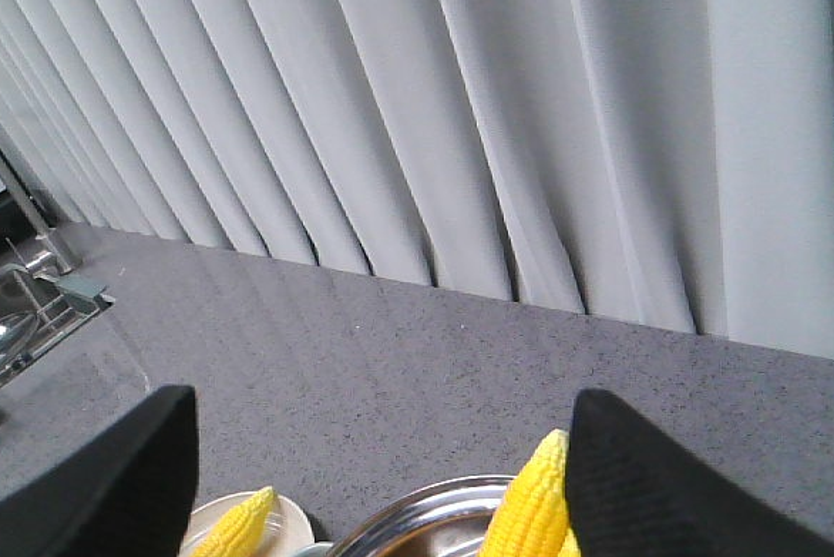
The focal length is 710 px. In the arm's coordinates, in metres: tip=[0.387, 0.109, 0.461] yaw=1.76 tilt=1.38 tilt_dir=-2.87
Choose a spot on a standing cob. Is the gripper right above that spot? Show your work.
Standing cob: at (510, 543)
Going straight down, the gripper lands: below the image
Gap right in the image: about -0.021 m
Gap up in the image: about 0.157 m
Image right, in the arm's axes = (cos(yaw), sin(yaw)) = (cos(1.76), sin(1.76)) = (-0.188, 0.982)
Image up, in the arm's axes = (-sin(yaw), cos(yaw)) = (-0.982, -0.188)
Move = gap right * image right + gap up * image up = -0.021 * (-0.188, 0.982) + 0.157 * (-0.982, -0.188) = (-0.150, -0.050) m
Goal = tip + move = (0.387, 0.109) + (-0.150, -0.050) = (0.237, 0.059) m
Length of the move = sqrt((-0.150)^2 + (-0.050)^2) = 0.158 m
Lined up (within 0.02 m)? 0.158 >= 0.02, so no
